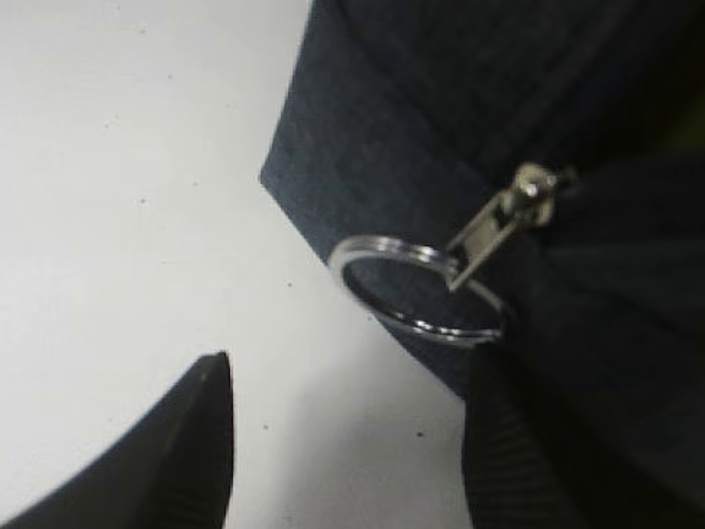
Operator: How far from the spot at (22, 228) is the spot at (615, 465)? Report lengths in metres. Just the number.
Robot: 0.190
Operator: How far away from the viewer does the spot at (110, 483) sit? Report lengths in metres. Just the number.
Robot: 0.079
Operator: Based on this photo, what's the distance between the spot at (133, 129) and the spot at (110, 483)? Report lengths in metres. Just the number.
Robot: 0.172
Operator: What's the distance from my viewpoint to the spot at (533, 193)? Report lengths in metres. Just the number.
Robot: 0.094
Operator: Distance of the spot at (196, 125) from the lens? Report lengths in metres. Just the number.
Robot: 0.230
Operator: As seen in the photo, which lies farther from the camera: the spot at (187, 323) or the spot at (133, 129)?
Robot: spot at (133, 129)
Operator: Distance from the spot at (187, 323) to the spot at (533, 193)? Report lengths in metres. Just the number.
Robot: 0.127
Operator: Which one's nearer, the spot at (22, 228) or the spot at (615, 465)?
Robot: spot at (615, 465)
